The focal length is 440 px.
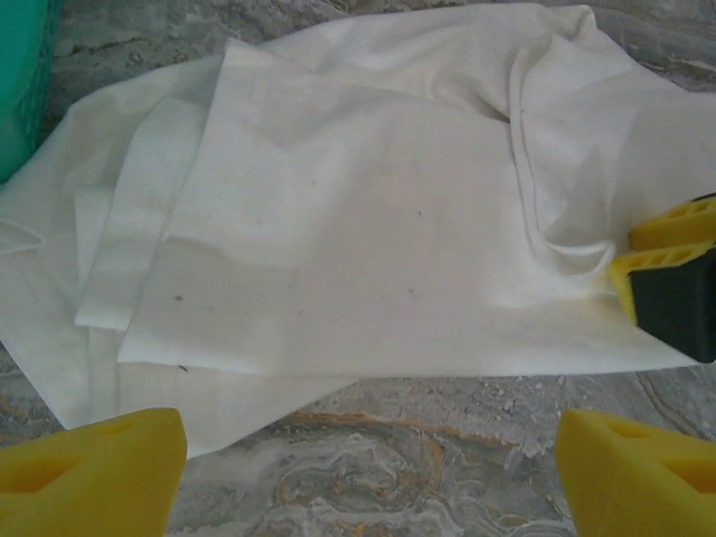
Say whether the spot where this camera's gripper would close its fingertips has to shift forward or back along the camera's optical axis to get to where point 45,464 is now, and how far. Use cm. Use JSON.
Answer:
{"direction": "back", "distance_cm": 2.1}

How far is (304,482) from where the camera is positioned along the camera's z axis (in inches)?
7.54

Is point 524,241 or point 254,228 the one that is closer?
point 254,228

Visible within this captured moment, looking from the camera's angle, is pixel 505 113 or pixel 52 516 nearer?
pixel 52 516

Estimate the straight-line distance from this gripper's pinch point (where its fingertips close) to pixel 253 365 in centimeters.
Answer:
11.6

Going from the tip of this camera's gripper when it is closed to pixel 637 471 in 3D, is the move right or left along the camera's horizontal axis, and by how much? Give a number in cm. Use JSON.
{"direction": "right", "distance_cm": 4.1}

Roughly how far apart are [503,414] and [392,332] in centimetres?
7.4

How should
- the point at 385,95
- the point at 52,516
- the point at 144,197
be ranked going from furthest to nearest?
1. the point at 385,95
2. the point at 144,197
3. the point at 52,516

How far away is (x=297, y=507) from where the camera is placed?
0.617ft

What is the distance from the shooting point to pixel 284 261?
0.213m

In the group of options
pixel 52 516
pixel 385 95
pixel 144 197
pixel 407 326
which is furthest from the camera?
pixel 385 95

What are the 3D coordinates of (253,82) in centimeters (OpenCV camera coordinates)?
(-5.6, -9.5, 22.2)

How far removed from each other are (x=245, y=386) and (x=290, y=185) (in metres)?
0.098

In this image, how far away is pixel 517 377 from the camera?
0.775 ft

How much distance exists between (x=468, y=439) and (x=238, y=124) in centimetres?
19.4

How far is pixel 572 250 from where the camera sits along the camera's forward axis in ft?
0.814

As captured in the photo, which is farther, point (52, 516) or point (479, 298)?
point (479, 298)

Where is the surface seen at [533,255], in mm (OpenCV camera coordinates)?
(99, -8, 257)

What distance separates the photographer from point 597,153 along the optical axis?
0.895 feet

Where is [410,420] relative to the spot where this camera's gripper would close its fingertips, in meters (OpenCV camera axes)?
(0.021, 0.038, 0.120)

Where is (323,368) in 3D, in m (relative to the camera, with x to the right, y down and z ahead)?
(-0.019, 0.047, 0.206)

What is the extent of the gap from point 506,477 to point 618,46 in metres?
0.302

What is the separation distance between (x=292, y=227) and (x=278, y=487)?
4.65 inches

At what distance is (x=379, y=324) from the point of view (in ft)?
0.720

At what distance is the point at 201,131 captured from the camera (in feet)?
0.706

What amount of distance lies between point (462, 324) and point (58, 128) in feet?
0.706

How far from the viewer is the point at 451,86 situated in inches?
10.72
